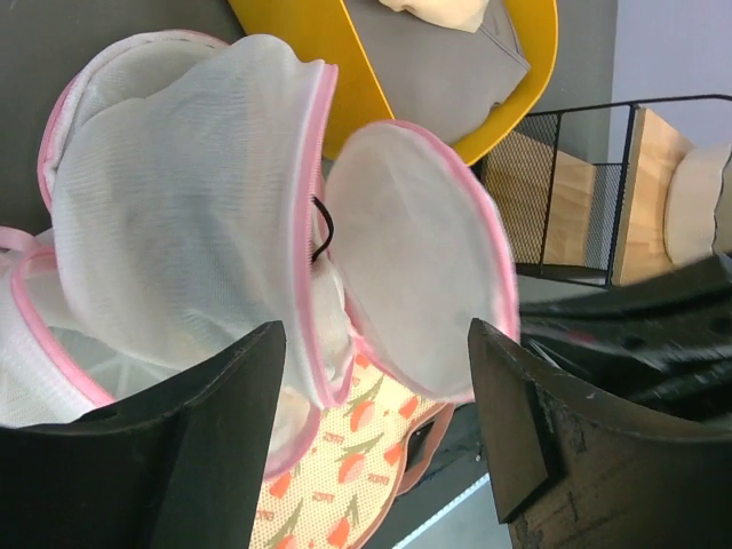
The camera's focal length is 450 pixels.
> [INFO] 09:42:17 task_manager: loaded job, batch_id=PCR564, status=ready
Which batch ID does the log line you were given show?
Batch ID PCR564
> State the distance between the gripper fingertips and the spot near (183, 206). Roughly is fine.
Around 95 millimeters.
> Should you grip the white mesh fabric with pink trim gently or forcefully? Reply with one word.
Gently
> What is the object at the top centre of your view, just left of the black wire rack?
It is a yellow container with grey fabric inside.
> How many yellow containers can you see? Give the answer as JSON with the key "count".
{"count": 1}
